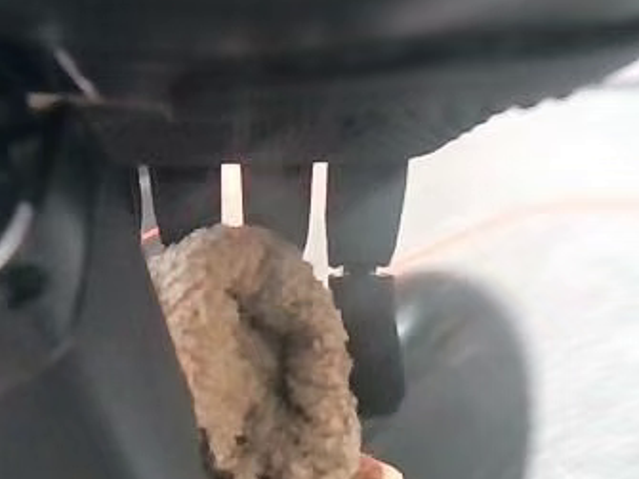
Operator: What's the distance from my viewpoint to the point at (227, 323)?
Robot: ~9.3 centimeters.
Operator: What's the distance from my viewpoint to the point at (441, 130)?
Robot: ~7.0 centimeters.
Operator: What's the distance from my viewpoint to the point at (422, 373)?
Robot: ~18.0 centimeters.
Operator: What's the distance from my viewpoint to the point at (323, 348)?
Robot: ~9.6 centimeters.
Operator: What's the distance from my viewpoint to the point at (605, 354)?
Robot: ~16.0 centimeters.
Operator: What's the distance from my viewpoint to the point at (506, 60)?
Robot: ~5.6 centimeters.
